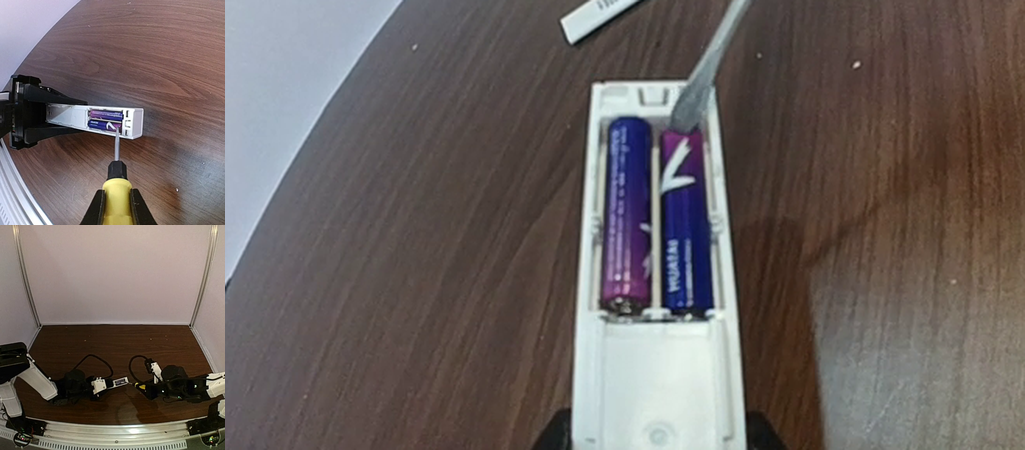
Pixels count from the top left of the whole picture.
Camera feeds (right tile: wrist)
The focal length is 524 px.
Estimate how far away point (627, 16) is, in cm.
27.7
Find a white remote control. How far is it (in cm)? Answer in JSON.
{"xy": [656, 397], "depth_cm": 8.0}
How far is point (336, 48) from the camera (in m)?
0.541
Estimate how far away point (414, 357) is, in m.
0.202
